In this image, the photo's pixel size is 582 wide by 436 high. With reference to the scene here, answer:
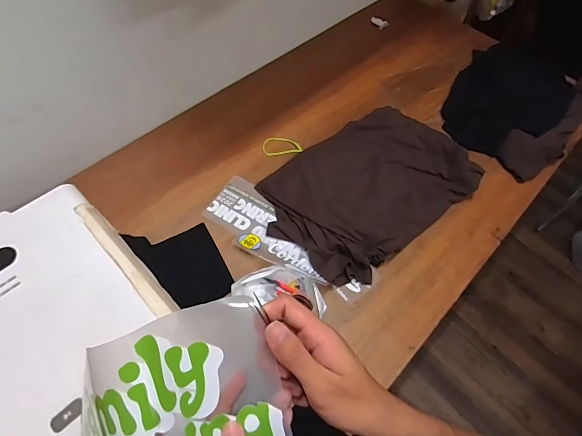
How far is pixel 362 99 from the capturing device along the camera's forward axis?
3.635ft

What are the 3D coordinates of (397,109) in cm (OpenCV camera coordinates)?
(33.2, -33.6, 110.8)

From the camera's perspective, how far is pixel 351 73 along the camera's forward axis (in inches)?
48.08

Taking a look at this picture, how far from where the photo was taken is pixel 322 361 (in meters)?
0.270

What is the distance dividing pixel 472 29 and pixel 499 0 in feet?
0.374

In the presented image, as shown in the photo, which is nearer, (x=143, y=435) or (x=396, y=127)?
(x=143, y=435)

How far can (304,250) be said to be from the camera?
0.860m

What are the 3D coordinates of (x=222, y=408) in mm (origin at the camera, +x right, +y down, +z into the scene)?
(-52, 144, 269)

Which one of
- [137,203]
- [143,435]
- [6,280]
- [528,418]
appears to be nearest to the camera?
[143,435]

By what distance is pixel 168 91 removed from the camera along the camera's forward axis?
102.2 centimetres

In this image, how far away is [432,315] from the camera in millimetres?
816

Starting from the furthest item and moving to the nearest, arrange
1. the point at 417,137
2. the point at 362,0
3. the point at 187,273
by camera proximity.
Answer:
1. the point at 362,0
2. the point at 417,137
3. the point at 187,273

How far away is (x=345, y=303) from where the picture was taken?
0.810 metres

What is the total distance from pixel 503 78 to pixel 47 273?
1442 millimetres

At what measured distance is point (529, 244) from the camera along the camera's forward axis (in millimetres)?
1855

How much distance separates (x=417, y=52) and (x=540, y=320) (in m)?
1.303

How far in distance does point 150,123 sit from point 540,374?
1.816 meters

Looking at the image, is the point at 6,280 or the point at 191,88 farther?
the point at 191,88

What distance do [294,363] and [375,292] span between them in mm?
598

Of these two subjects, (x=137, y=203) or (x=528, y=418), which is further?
(x=528, y=418)

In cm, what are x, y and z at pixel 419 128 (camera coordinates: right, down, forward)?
(37.4, -25.9, 103.8)

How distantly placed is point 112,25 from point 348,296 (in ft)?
2.808

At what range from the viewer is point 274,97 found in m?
1.142
